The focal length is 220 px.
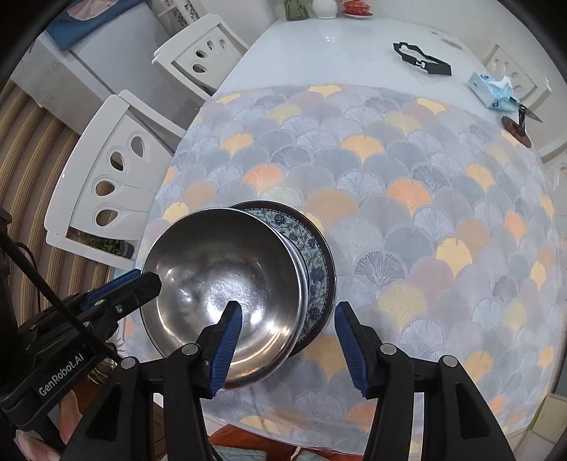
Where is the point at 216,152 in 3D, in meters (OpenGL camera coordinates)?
(-0.109, 0.157, -0.311)

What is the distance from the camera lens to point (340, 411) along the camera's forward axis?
187mm

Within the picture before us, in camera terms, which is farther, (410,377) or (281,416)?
(281,416)

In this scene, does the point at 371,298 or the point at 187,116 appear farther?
the point at 187,116

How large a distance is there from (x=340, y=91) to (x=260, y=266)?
0.335m

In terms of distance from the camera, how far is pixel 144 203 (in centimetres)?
40.6

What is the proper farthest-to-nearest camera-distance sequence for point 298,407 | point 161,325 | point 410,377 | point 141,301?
point 298,407 → point 161,325 → point 141,301 → point 410,377

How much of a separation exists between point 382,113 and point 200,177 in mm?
299

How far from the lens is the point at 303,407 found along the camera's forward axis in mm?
197

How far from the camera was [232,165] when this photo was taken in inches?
11.64

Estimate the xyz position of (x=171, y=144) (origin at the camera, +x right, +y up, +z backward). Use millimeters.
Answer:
(-282, 265, -443)

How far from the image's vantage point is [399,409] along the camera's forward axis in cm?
4.5

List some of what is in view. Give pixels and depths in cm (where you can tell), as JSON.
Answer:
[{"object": "patterned plate", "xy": [317, 270], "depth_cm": 21.5}, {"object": "bench", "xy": [88, 183]}, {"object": "steel bowl", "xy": [227, 284], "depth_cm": 15.1}]

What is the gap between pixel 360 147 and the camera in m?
0.258

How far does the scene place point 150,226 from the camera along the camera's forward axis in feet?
0.992

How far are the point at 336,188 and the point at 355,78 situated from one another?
27.2cm

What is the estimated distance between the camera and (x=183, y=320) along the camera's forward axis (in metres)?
0.144

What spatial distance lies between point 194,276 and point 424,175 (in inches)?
11.22
